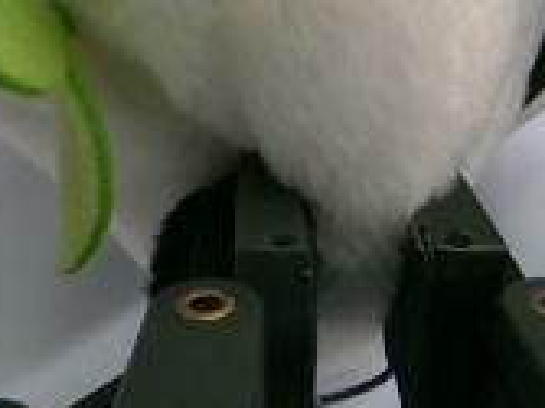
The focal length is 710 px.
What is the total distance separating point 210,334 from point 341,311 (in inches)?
1.45

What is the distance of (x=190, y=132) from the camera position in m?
0.10

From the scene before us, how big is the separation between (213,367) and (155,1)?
4.6 centimetres

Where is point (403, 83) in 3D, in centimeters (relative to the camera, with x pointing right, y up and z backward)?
(1.6, 1.5, -8.6)

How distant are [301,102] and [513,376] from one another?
0.04 meters

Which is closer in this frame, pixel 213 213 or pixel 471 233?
pixel 471 233

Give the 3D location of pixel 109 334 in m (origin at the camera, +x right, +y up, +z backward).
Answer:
(-0.039, -0.031, -0.172)

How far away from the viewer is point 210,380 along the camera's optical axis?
63 millimetres

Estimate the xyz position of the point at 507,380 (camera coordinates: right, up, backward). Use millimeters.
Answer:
(23, -17, -71)

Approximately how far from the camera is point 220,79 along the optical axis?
0.09 metres

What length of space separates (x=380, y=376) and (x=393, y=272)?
116 mm

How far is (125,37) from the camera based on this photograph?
0.09m

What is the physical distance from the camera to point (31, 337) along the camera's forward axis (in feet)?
0.53

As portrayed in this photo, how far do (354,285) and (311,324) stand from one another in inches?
0.63

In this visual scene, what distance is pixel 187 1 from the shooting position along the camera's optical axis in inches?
3.31

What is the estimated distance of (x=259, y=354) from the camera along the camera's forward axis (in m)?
0.07

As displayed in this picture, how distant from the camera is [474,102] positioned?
0.299 feet

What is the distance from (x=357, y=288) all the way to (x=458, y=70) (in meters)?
0.03

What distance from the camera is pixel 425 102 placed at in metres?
0.09

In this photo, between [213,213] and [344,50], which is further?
[213,213]
